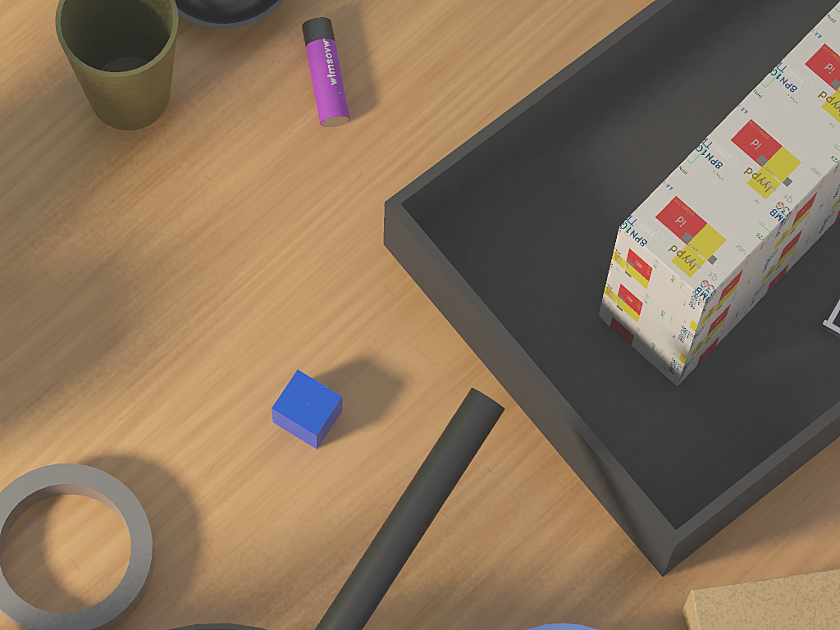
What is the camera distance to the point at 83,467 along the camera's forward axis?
6.252 ft

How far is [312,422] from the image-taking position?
191.0cm

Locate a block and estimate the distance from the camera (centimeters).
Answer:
[307, 409], 191.3 centimeters

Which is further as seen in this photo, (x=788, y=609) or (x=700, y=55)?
(x=700, y=55)

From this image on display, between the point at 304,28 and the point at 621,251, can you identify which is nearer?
the point at 621,251

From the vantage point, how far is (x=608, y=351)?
1955mm

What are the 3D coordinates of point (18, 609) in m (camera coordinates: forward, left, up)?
(1.879, 0.228, -0.168)

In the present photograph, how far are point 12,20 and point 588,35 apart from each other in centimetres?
35.1

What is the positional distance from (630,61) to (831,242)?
0.163 m

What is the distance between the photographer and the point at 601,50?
1.936 m

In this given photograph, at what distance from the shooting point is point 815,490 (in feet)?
6.348

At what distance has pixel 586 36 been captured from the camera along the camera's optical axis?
201.9 centimetres

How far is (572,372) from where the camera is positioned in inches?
76.81

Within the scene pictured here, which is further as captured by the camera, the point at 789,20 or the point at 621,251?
the point at 789,20

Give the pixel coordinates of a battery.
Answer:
(326, 72)

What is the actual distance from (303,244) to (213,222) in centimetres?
5.5

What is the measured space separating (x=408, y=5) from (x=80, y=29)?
21.0 centimetres

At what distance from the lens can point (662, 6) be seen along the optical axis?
1945 millimetres

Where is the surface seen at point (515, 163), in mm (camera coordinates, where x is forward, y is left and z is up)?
(1990, -58, 91)
